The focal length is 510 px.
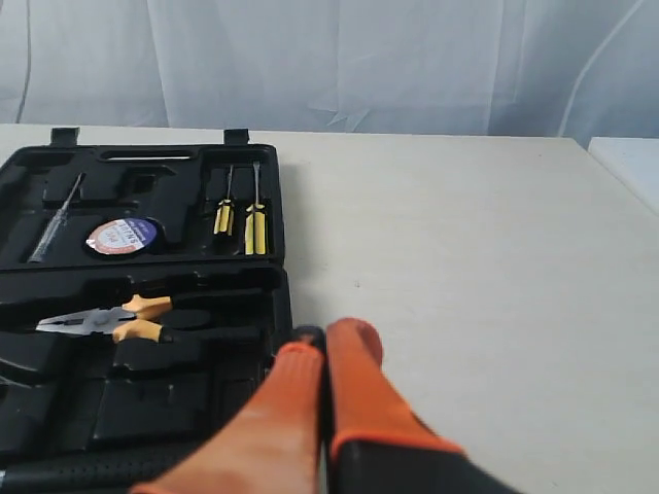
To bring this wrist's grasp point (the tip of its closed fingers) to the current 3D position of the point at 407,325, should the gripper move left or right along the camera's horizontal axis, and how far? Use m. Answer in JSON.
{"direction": "right", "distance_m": 0.061}

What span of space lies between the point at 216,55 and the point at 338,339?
0.71m

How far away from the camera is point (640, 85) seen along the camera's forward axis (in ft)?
2.56

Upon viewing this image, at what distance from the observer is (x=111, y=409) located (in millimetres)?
299

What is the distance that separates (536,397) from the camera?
33.8 cm

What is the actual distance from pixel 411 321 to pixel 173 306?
0.18m

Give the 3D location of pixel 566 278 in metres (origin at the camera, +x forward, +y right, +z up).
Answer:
(0.447, 0.208, -0.045)

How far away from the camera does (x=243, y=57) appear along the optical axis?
739 millimetres

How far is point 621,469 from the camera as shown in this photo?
0.978 feet

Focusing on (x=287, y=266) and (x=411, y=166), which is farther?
(x=411, y=166)

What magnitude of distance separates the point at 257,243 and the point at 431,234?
0.17 m

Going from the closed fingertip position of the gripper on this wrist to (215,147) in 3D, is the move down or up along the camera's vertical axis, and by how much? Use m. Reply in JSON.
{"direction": "up", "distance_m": 0.123}

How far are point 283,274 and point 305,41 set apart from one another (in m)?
0.45

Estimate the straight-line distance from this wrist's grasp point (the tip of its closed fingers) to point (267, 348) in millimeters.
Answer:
241

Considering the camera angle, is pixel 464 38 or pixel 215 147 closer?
pixel 215 147

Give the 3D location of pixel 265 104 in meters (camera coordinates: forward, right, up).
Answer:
(0.778, -0.097, 0.188)

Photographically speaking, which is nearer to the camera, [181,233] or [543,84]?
[181,233]

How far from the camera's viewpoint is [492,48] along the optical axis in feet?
2.43

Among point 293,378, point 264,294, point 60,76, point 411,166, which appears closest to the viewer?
point 293,378

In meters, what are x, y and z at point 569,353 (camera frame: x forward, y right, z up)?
(0.373, 0.176, -0.092)

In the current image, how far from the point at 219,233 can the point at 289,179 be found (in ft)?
0.47

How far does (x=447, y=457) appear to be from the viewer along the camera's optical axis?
0.07m

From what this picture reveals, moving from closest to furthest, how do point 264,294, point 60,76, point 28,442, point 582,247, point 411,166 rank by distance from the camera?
point 28,442 < point 264,294 < point 582,247 < point 411,166 < point 60,76

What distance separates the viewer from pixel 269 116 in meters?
0.79

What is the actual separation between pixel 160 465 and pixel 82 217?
26.3 centimetres

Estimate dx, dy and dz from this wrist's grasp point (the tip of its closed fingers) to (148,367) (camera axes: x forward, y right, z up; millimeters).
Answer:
(199, -111, -56)

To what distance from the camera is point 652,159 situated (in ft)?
2.09
